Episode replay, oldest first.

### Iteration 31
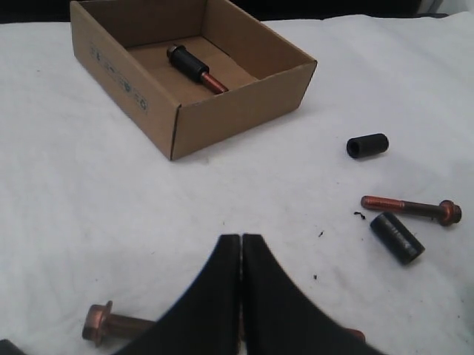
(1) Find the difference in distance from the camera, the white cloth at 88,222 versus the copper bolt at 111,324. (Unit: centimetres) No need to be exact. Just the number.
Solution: 5
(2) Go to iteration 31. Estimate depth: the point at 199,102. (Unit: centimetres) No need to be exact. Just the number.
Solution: 24

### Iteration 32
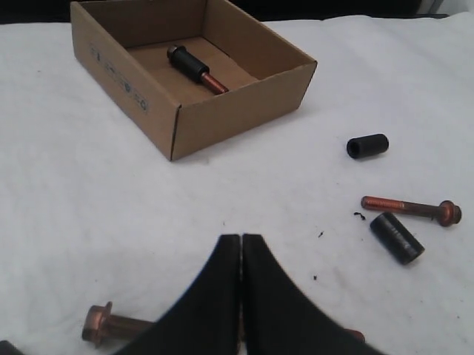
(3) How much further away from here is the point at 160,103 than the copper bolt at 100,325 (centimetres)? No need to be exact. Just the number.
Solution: 8
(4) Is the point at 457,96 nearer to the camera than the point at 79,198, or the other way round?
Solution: point at 79,198
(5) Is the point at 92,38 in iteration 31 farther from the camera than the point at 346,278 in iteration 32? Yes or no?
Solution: Yes.

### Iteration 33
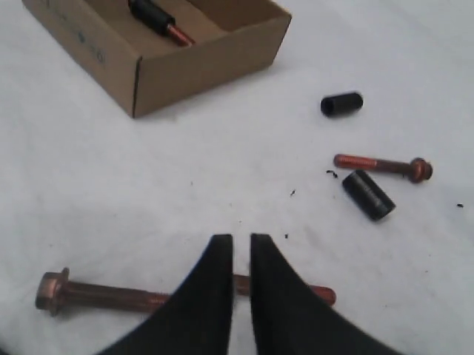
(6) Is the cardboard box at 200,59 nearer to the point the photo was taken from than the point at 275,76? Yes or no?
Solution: Yes.

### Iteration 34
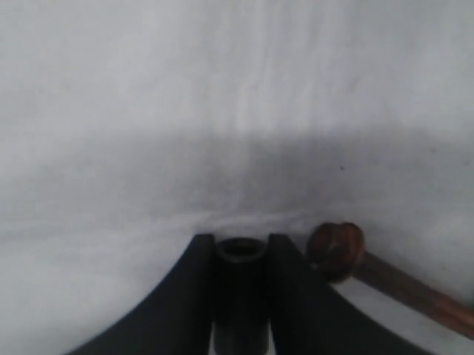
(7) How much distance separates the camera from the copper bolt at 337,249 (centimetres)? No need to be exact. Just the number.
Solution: 11
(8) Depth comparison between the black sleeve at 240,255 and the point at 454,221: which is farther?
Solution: point at 454,221

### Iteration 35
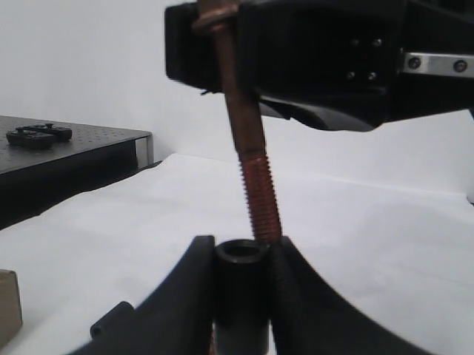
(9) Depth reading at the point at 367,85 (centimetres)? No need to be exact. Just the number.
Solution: 12
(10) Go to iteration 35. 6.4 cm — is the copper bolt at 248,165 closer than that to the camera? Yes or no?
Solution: No.
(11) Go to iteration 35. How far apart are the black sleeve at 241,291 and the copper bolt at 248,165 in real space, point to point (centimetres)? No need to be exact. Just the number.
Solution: 3
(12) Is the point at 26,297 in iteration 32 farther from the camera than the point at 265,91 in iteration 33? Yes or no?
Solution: No.
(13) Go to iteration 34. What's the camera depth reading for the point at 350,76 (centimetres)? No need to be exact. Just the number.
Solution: 11
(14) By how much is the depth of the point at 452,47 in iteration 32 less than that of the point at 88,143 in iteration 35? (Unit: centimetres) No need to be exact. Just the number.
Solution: 15
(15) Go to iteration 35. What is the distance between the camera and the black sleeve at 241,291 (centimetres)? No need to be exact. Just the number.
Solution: 10
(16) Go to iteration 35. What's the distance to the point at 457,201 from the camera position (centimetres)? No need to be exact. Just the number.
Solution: 62
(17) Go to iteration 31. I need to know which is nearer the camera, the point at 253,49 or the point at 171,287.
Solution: point at 171,287
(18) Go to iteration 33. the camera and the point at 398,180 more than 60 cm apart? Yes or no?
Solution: No.
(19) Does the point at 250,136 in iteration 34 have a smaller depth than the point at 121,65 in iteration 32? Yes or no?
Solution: Yes.
